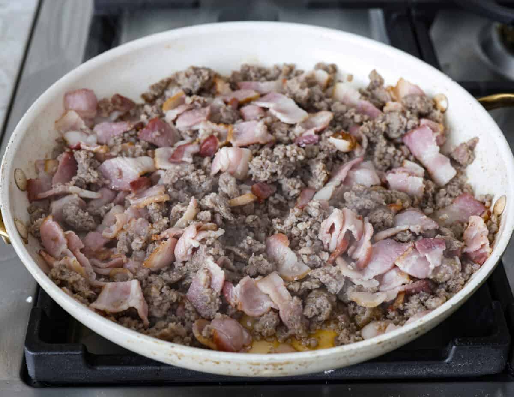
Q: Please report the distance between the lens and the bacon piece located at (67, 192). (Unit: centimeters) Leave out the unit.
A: 51.6
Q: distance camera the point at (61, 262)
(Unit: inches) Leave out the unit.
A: 18.6
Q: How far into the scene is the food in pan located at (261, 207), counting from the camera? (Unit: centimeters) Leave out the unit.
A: 52.1
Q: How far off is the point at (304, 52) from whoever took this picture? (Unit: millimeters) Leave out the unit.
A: 598
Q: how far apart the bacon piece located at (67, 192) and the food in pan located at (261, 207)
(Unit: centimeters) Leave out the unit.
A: 11.2
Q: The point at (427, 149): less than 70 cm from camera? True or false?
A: True.
